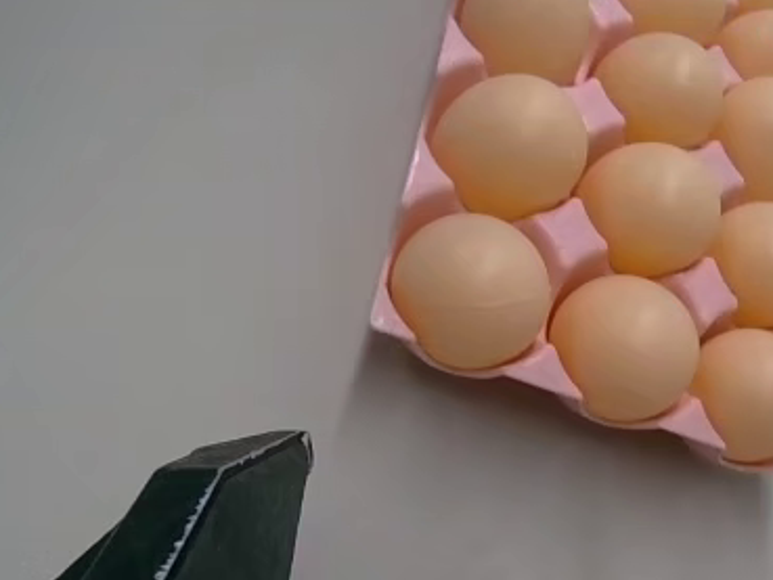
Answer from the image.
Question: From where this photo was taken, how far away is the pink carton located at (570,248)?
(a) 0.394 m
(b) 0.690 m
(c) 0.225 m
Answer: (c)

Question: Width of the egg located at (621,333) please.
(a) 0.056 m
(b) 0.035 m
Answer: (b)

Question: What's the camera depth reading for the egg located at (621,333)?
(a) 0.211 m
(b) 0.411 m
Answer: (a)

